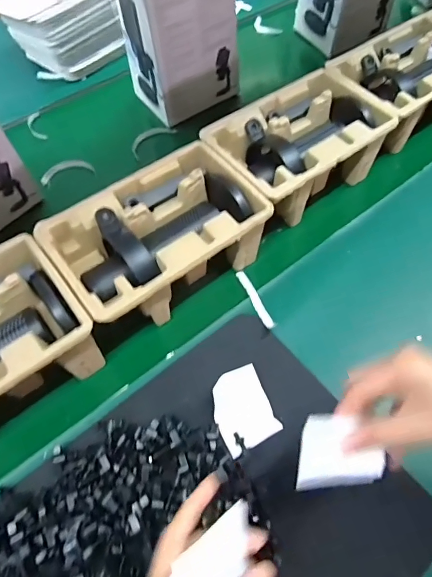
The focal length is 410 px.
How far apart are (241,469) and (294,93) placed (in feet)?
1.608

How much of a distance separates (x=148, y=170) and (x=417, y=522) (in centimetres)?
47.1

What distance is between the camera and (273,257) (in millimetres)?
638

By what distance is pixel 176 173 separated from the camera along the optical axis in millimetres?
513

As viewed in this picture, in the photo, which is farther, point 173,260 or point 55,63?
point 55,63

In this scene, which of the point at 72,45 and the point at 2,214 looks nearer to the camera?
the point at 2,214

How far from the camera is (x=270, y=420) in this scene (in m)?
0.432

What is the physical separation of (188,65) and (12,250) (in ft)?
1.288

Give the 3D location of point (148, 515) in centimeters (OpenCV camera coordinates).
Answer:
(-6.0, 20.5, 37.9)

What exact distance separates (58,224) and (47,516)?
0.284 m

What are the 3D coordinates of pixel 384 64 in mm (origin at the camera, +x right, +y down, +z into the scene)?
(255, -339, 605)

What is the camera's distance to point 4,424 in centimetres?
48.0

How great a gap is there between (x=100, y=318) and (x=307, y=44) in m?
0.731

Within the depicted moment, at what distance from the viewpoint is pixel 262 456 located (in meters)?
0.421

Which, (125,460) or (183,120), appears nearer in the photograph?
(125,460)

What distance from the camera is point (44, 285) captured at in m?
0.427

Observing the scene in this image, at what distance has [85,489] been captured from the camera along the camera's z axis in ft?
1.261

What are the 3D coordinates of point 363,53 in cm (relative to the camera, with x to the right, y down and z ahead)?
(22.3, -35.4, 60.4)

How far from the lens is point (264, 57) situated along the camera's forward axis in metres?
1.414

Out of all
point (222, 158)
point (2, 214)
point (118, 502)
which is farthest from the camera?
point (2, 214)

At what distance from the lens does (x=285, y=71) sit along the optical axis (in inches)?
56.46

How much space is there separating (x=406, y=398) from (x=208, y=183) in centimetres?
34.5

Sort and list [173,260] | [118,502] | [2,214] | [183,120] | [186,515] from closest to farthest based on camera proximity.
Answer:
1. [186,515]
2. [118,502]
3. [173,260]
4. [2,214]
5. [183,120]
